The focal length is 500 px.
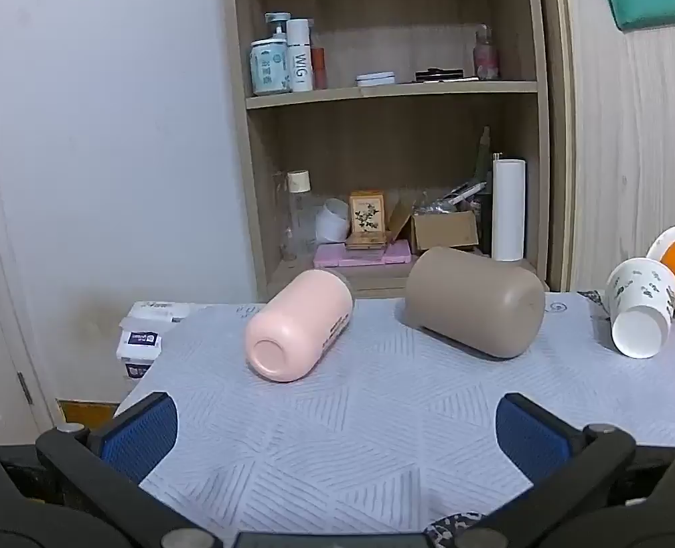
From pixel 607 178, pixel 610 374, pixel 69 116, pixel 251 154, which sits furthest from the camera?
pixel 69 116

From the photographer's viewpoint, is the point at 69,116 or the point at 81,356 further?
the point at 81,356

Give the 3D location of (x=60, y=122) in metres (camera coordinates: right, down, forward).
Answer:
(-0.715, -0.397, 1.110)

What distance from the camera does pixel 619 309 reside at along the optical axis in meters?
0.376

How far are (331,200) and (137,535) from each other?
3.205ft

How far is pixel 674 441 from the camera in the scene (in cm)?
26.3

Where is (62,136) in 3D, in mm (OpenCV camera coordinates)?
(-711, -361, 1123)

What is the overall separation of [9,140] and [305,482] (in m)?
1.317

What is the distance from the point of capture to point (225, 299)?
125.3 cm

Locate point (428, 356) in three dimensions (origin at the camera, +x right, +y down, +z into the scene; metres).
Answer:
(0.077, 0.070, 0.413)

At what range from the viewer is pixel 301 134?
3.358ft

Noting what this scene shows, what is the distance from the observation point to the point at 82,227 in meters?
1.208

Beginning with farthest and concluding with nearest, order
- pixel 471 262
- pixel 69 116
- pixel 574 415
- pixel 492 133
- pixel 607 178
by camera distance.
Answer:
pixel 69 116 > pixel 492 133 > pixel 607 178 > pixel 471 262 > pixel 574 415

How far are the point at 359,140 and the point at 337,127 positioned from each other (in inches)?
2.13

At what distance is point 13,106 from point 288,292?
1.175 metres

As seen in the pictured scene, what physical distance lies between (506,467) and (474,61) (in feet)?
2.925

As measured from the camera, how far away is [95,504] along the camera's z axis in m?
0.065

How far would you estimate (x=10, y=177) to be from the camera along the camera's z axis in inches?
45.70

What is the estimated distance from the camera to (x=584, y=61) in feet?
2.036

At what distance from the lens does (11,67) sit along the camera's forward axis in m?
1.053

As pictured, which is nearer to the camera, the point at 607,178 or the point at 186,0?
the point at 607,178

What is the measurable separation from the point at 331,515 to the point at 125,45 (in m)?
1.166

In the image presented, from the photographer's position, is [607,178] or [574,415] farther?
[607,178]
